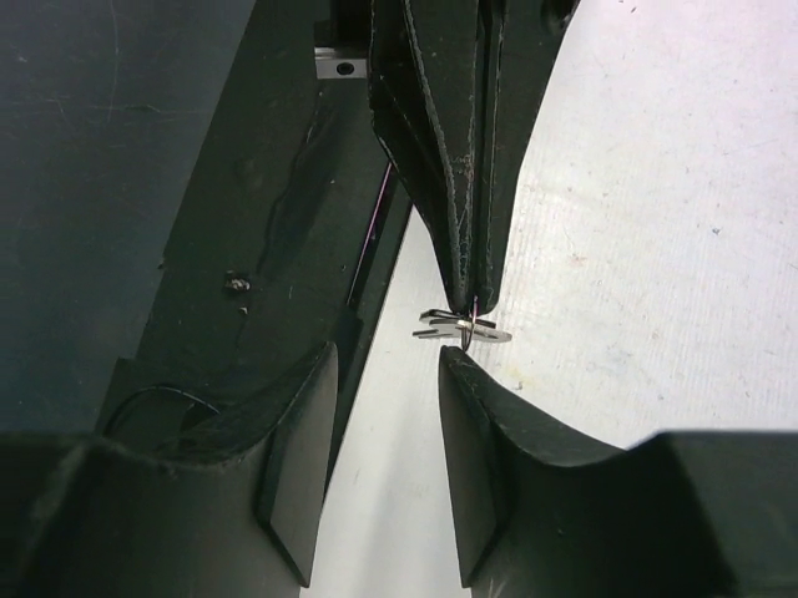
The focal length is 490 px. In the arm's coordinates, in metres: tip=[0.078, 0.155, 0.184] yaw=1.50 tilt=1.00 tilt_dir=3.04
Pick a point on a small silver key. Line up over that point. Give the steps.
Small silver key: pixel (464, 328)
Going straight down, the gripper lands at: (377, 361)
Error right in the picture ≈ 0.022 m
Error up in the picture ≈ 0.010 m
Picture right, in the arm's axes = (cos(yaw), sin(yaw)) = (cos(1.50), sin(1.50)) = (0.071, 0.997)
Picture up, in the arm's axes = (-sin(yaw), cos(yaw)) = (-0.997, 0.071)
Move = error right * picture right + error up * picture up = 0.022 * (0.071, 0.997) + 0.010 * (-0.997, 0.071) = (-0.008, 0.023) m
Target = tip + move = (0.078, 0.155) + (-0.008, 0.023) = (0.070, 0.178) m
Distance to move = sqrt((-0.008)^2 + 0.023^2) = 0.024 m
Lined up before moving (within 0.02 m)? 0.024 >= 0.02, so no
